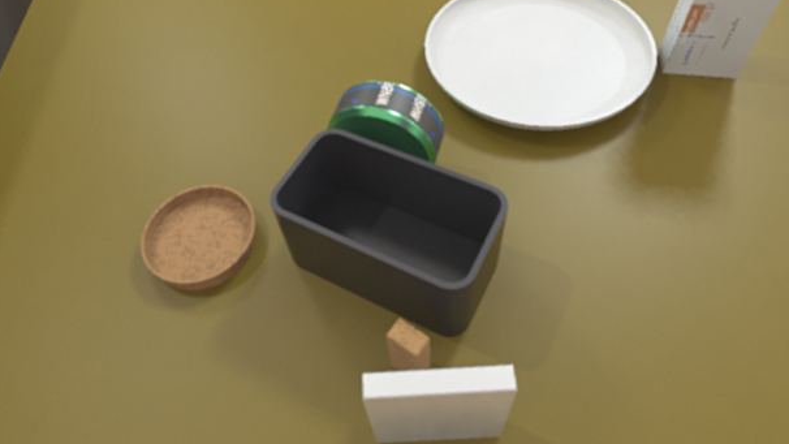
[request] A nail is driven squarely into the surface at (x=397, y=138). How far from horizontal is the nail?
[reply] About 0°
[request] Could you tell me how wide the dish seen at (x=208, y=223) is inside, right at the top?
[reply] About 8.2 cm
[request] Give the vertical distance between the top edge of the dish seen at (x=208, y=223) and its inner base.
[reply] About 1.1 cm
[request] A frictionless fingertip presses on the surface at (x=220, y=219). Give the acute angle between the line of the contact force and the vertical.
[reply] About 0°
